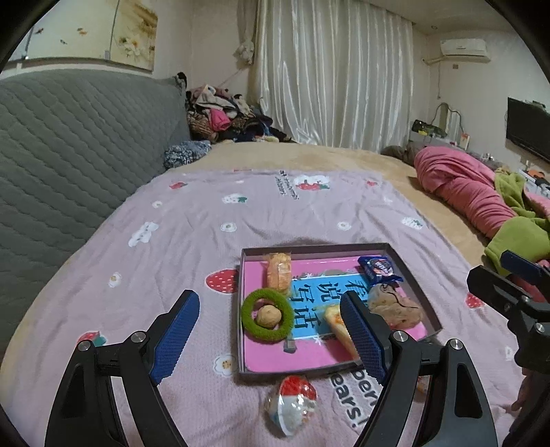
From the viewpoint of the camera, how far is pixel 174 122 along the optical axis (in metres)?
1.113

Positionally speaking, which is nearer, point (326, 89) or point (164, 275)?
point (164, 275)

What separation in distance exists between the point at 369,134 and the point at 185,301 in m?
2.985

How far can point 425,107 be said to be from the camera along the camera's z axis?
7.015 feet

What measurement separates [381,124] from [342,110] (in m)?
0.638

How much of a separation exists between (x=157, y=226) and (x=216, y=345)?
34.2 centimetres

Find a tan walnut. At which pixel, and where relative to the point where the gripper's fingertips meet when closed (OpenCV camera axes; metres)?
[269, 315], offset (-0.003, 0.074, 0.144)

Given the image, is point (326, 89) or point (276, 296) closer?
point (276, 296)

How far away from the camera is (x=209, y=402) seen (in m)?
0.183

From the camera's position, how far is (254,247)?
426mm

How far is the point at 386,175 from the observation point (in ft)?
3.068

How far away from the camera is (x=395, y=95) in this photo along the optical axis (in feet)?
6.798

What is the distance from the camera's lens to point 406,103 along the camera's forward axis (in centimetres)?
213.0

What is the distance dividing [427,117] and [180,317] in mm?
3727

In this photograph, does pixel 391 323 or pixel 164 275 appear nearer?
pixel 391 323

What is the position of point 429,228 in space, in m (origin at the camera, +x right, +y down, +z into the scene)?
(0.467, -0.021, 0.506)

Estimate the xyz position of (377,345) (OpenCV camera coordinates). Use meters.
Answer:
(0.043, 0.044, 0.070)

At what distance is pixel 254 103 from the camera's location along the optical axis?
6.959ft
